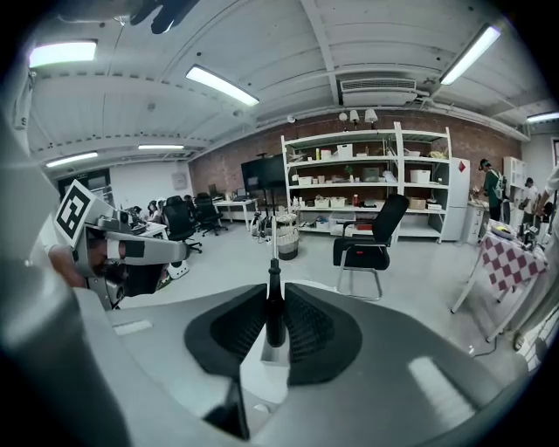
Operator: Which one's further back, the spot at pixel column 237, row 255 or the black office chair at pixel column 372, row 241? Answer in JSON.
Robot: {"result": "spot at pixel column 237, row 255"}
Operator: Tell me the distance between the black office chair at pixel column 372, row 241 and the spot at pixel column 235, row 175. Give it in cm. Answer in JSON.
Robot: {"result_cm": 391.7}
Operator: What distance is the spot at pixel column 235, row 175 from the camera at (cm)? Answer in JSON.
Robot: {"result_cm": 387.3}
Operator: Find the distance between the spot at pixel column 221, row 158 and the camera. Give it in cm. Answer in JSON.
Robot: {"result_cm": 397.9}
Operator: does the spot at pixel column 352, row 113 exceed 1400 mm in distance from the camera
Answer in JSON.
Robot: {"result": true}
